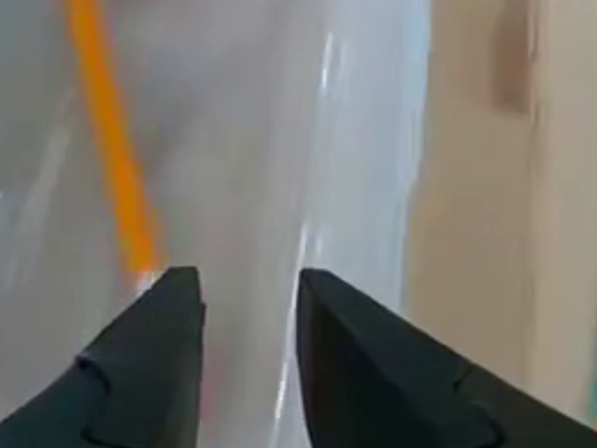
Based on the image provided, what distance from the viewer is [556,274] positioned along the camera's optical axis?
23.0 cm

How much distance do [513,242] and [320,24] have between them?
85 millimetres

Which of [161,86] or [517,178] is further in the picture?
[517,178]

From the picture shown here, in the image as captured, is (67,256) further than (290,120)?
No

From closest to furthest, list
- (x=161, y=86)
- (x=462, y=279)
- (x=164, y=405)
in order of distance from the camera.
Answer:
1. (x=164, y=405)
2. (x=161, y=86)
3. (x=462, y=279)

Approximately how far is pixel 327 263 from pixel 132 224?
0.052 m

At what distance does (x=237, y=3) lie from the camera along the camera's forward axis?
0.699 ft

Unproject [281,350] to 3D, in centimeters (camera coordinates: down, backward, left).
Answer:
(3.1, -18.7, 0.5)

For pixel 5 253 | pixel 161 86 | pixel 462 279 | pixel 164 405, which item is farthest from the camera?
pixel 462 279

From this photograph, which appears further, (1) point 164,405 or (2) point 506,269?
(2) point 506,269

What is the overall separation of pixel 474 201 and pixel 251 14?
0.085m

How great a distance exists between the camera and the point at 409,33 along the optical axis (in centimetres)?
23.5

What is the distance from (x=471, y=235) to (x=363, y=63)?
0.193 ft

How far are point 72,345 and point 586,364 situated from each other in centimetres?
14.4

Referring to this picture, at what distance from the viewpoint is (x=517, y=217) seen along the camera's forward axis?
231 mm

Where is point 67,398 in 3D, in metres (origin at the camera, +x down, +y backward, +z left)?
(0.016, -0.066, 0.021)

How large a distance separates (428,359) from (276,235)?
11.8 cm

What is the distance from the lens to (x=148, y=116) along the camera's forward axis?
0.190m

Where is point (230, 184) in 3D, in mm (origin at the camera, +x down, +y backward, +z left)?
(-10, -194, 18)

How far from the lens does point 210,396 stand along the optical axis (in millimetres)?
177

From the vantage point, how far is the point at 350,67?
0.219m

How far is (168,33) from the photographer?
7.86 inches

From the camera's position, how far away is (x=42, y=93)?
0.181 meters
